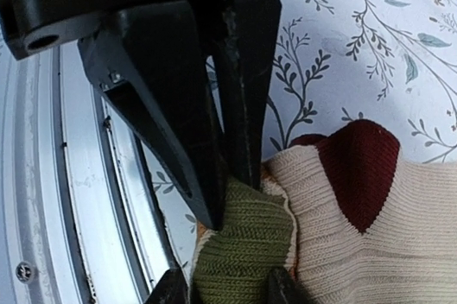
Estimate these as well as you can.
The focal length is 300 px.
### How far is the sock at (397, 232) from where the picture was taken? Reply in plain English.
10.6 centimeters from the camera.

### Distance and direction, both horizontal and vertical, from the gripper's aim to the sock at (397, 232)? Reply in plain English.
Approximately 7.5 centimeters right and 0.1 centimeters up.

